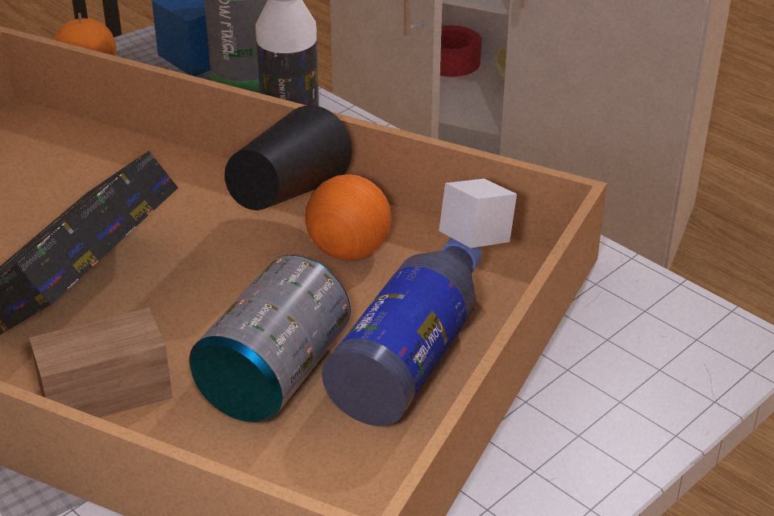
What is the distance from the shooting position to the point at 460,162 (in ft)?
3.514

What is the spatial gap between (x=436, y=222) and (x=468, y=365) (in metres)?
0.182

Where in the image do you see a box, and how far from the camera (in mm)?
(80, 239), 960 mm

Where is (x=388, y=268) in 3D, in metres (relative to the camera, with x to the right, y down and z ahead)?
(0.001, 0.008, 1.059)

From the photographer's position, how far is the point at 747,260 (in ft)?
7.870

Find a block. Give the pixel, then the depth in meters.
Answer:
(104, 364), 0.896 meters

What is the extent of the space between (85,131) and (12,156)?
7.3 cm

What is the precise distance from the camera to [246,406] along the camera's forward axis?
0.902 m

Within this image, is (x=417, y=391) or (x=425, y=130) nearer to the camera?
(x=417, y=391)

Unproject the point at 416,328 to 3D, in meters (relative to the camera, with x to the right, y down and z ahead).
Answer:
(0.020, 0.049, 0.909)

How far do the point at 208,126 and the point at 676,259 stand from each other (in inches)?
55.59

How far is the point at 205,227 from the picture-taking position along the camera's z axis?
1.102 metres

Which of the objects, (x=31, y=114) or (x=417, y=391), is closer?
(x=417, y=391)

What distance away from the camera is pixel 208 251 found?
1.076m

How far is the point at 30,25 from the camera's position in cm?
312.5

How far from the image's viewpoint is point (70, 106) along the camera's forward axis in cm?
124.2

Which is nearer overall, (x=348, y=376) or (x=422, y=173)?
(x=348, y=376)

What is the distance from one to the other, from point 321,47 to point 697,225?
102.1cm

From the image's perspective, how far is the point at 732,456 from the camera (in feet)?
6.576
